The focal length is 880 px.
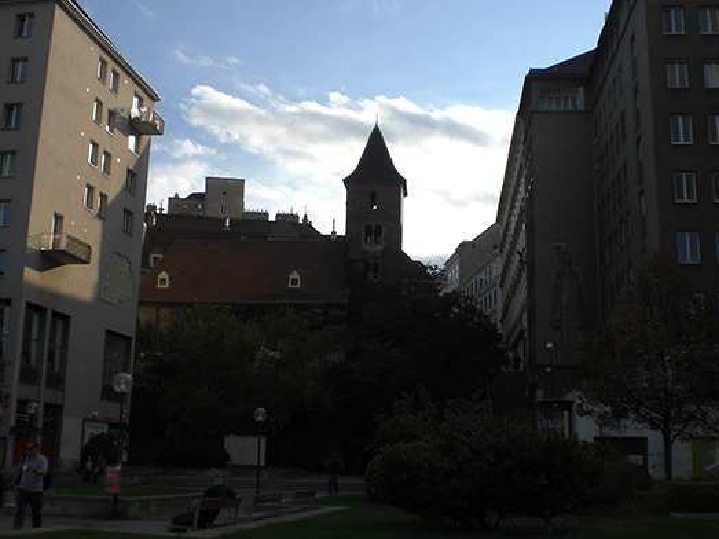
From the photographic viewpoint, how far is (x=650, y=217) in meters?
42.0

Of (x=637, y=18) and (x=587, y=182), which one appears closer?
(x=637, y=18)

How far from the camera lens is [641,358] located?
102ft

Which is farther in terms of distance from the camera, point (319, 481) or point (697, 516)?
point (319, 481)

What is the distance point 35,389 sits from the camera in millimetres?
44439

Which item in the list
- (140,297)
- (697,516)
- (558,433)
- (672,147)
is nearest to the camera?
(558,433)

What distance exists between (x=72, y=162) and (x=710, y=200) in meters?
33.0

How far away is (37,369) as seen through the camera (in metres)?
44.7

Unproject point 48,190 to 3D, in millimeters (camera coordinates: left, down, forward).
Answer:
(16078, -4093, 45684)

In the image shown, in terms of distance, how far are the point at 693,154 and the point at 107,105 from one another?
33.0m

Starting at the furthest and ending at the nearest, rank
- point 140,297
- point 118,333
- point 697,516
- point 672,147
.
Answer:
1. point 140,297
2. point 118,333
3. point 672,147
4. point 697,516

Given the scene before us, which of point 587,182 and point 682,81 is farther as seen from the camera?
point 587,182

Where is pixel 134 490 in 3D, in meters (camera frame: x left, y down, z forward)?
(7.17, 7.02, 28.06)

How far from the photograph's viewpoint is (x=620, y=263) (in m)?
48.1

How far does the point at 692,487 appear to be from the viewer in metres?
21.7

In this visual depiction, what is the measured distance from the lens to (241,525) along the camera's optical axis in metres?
17.3

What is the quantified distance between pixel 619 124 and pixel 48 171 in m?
31.0

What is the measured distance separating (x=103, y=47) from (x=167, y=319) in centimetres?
3060

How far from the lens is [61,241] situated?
147 feet

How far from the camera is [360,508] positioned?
83.3 feet

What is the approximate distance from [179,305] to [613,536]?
67.3 metres

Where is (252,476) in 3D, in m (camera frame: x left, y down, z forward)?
(5.43, 10.50, 44.60)

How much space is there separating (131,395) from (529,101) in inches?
1319
